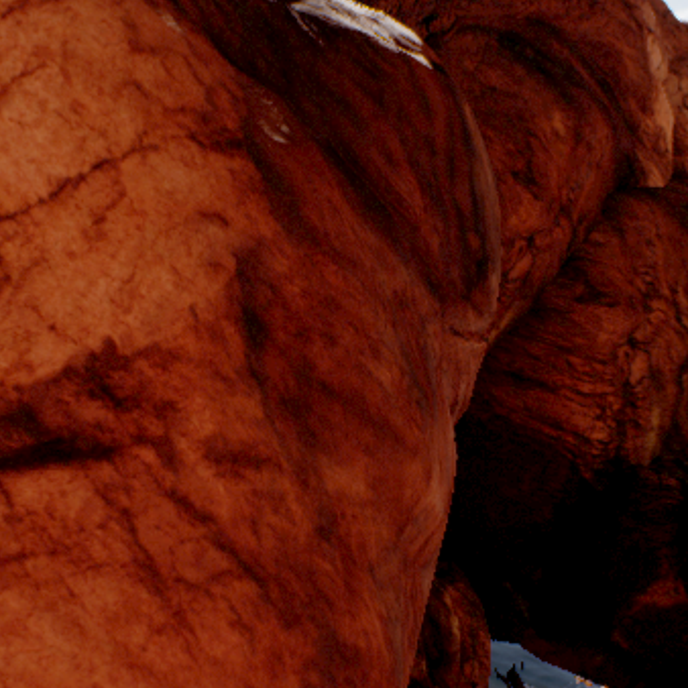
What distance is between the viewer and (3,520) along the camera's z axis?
5.80 metres

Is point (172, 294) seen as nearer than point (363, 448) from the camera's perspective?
Yes

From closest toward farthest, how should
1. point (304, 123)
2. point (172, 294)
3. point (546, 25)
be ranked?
point (172, 294)
point (304, 123)
point (546, 25)

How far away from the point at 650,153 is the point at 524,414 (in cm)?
1015

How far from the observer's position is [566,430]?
1971 cm

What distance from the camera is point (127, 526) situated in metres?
6.33

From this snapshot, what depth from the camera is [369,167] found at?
35.7 ft

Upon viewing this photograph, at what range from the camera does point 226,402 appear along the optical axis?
23.6 ft

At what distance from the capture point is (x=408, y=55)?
11.9m

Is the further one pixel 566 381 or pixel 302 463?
pixel 566 381

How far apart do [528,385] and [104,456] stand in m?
16.0

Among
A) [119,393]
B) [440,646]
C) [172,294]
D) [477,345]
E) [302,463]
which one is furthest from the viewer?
[440,646]

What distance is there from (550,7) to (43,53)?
1881 centimetres

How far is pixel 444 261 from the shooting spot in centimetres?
1203

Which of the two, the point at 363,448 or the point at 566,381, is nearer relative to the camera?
the point at 363,448

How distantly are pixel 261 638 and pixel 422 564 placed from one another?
3.91 m

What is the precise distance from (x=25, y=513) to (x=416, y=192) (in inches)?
321

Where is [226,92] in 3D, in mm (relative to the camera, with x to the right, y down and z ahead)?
(-1531, -3199, 8681)

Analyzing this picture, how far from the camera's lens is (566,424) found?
64.7 feet

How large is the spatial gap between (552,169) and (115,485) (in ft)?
54.2

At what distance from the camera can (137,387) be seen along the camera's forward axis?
6755 millimetres

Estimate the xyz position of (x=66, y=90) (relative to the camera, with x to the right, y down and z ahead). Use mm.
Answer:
(-3159, -2829, 7539)

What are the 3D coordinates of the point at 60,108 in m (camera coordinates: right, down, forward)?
(-3.20, -2.60, 7.46)
